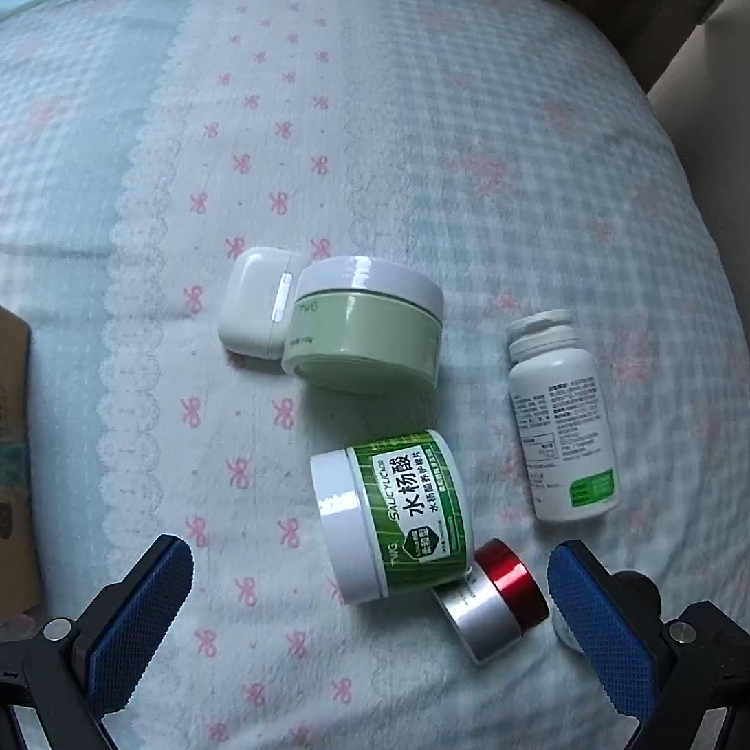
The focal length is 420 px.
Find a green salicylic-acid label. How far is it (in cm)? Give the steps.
Position in the image: (404, 473)
Edges: (397, 438), (435, 585)
Apparent size = sqrt((435 - 397)^2 + (585 - 438)^2) = 152 px
Physical size ≈ 6.3 cm
Distance from the camera = focal length * physical size / apparent size = 420 * 6.3 / 152 = 17.4 cm
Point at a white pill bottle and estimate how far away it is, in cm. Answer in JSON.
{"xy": [553, 377], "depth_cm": 19.3}
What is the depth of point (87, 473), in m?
0.192
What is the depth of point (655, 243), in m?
0.265
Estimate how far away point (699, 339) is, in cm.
26.0
